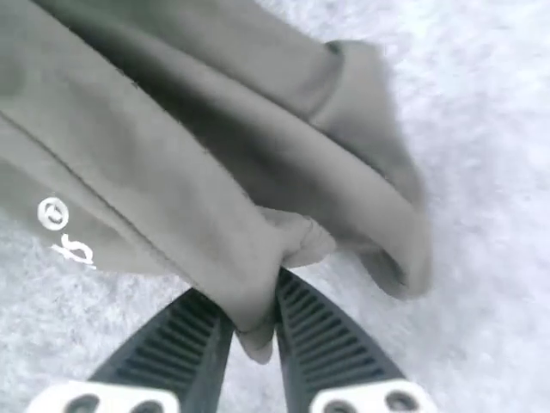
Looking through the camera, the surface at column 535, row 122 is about 22.1 cm away.
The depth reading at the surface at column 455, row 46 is 19.8 cm.
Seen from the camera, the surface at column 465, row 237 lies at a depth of 23.5 cm.
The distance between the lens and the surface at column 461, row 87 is 20.5 cm.
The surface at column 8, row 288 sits 19.4 cm from the camera.
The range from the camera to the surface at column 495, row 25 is 19.8 cm.
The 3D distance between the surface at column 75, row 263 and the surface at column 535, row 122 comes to 26.1 cm.
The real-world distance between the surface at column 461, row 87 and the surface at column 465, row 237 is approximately 8.9 cm.
